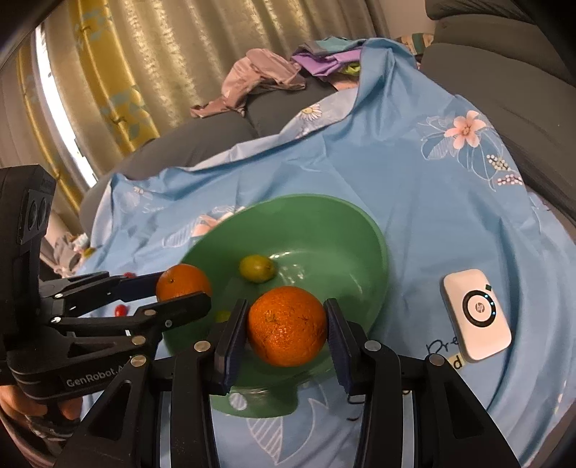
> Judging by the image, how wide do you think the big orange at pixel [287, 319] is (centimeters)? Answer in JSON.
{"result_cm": 3.7}
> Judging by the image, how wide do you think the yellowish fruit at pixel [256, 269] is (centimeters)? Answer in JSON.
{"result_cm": 4.5}
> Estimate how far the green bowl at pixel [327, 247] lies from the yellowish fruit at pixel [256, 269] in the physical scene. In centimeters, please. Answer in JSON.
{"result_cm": 8.3}
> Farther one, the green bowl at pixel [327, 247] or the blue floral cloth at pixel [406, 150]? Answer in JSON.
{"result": "blue floral cloth"}
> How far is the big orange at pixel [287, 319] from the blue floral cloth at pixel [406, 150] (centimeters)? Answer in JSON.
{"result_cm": 48.3}
